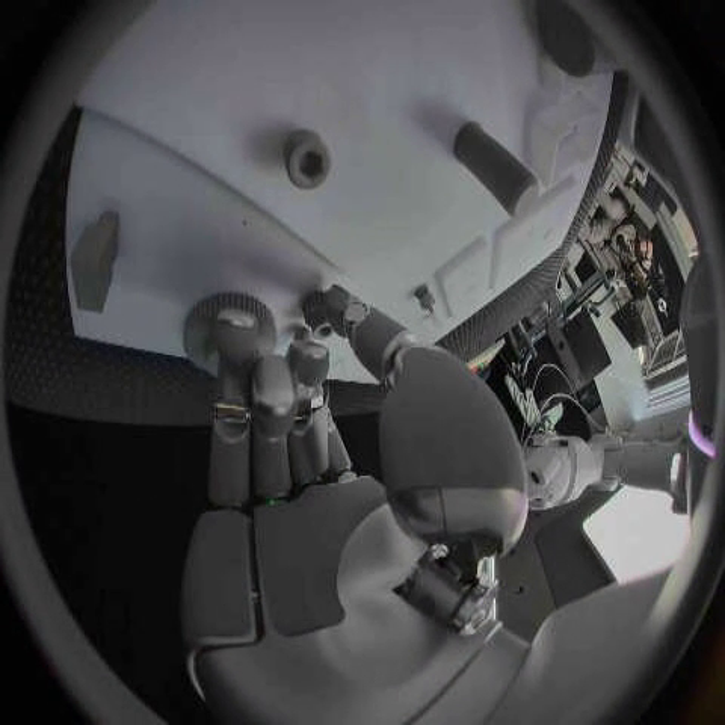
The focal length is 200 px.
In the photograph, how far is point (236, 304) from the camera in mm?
101

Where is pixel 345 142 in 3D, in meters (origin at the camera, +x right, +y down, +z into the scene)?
(-0.004, -0.061, 0.055)

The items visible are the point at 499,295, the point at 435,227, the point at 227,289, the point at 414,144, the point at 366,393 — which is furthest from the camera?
the point at 366,393

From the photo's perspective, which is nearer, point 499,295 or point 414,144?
point 414,144

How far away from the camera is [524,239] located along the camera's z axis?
15.9cm

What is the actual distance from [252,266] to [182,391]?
143 millimetres

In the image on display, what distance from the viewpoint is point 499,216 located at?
0.405 feet

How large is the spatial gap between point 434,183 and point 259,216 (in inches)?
3.23

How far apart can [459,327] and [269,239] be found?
324mm

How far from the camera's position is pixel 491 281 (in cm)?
21.3

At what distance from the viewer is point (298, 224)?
2.91 inches

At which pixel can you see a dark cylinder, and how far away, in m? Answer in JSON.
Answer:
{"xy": [496, 168], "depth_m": 0.050}

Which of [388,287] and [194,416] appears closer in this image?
[388,287]

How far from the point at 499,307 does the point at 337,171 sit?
38.7 cm

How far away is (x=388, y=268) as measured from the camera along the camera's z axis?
0.439 ft

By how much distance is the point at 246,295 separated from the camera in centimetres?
10.5

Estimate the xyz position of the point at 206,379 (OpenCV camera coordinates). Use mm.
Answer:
(-137, 13, 155)

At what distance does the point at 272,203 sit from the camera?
6.2 cm
